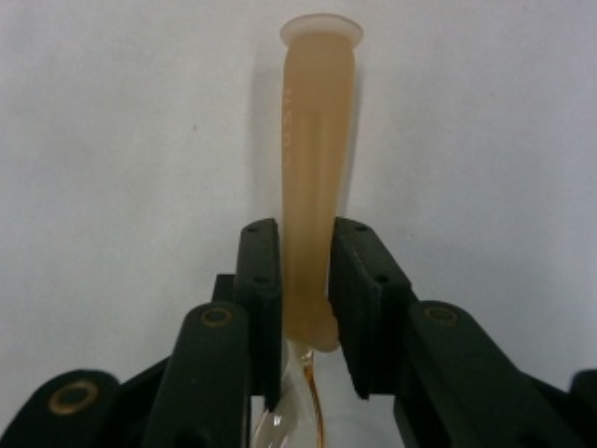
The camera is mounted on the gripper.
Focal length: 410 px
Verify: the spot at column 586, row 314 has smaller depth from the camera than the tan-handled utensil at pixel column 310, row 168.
no
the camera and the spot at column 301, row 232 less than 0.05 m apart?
no
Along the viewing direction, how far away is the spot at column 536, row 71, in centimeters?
roughly 12.3 cm
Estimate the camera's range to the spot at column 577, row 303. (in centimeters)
roughly 11.9 cm
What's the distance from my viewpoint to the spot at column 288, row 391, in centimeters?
roughly 9.5 cm
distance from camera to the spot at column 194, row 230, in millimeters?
roughly 114 mm
